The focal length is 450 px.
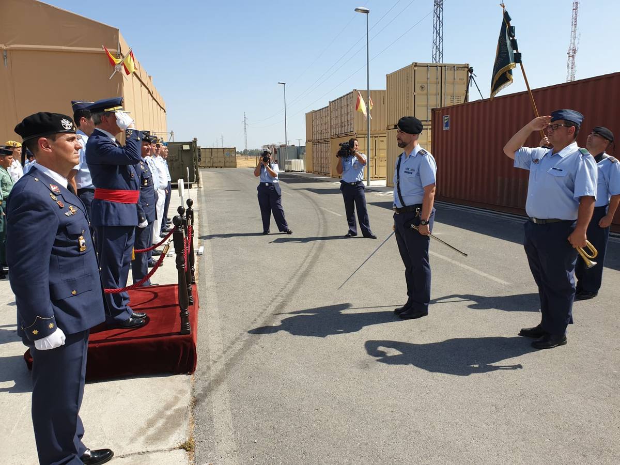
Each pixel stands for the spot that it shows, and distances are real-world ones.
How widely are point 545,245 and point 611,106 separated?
7.04 meters

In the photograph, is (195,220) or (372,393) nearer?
(372,393)

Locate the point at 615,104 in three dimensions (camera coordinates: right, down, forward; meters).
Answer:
(6.03, -2.52, 8.84)

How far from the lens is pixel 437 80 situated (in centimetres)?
1850

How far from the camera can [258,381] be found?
11.3 feet

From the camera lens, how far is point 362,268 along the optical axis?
22.1 ft

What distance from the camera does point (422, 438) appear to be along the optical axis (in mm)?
2705

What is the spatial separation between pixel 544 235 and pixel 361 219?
549 centimetres

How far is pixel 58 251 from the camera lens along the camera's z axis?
6.98 ft

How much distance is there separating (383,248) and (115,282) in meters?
5.15

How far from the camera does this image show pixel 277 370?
3625 mm

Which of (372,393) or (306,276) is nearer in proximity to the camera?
(372,393)

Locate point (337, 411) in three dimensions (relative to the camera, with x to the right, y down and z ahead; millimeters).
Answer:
(182, 1204, 3012)

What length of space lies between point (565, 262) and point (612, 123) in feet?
22.7

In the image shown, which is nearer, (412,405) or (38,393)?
(38,393)

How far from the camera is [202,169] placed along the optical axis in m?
52.0

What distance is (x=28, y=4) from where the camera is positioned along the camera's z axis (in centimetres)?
1453

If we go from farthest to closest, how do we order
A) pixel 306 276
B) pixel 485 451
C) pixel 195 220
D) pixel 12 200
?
pixel 195 220
pixel 306 276
pixel 485 451
pixel 12 200

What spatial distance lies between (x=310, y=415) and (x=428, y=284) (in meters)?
2.18

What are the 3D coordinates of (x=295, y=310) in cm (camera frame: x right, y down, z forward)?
(-16, 87, 503)

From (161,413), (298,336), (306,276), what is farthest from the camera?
(306,276)

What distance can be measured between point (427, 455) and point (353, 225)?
6.94 metres

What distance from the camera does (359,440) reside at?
8.83 feet
